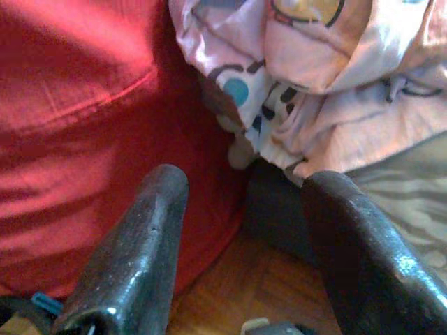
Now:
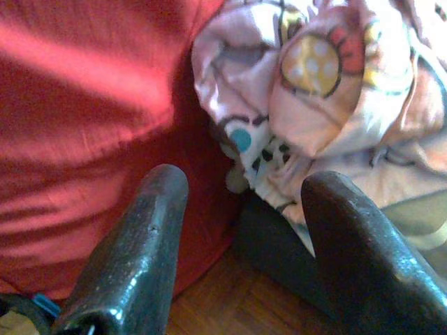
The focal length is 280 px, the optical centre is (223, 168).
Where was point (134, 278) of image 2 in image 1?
on the gripper
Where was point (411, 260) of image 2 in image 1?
on the gripper
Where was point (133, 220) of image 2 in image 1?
on the gripper
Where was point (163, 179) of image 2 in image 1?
on the gripper
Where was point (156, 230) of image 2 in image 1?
on the gripper
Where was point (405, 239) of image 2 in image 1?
on the gripper
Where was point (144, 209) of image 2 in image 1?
on the gripper
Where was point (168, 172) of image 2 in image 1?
on the gripper
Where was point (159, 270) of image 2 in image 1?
on the gripper
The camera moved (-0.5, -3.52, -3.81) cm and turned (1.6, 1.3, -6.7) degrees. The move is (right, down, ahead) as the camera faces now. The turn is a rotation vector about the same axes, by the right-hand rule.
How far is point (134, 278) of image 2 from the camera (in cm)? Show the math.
Match in image 1: it moves with the camera, so can't triangulate
Depth: about 5.5 cm
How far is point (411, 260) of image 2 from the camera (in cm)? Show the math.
Match in image 1: it moves with the camera, so can't triangulate
Depth: about 5.7 cm
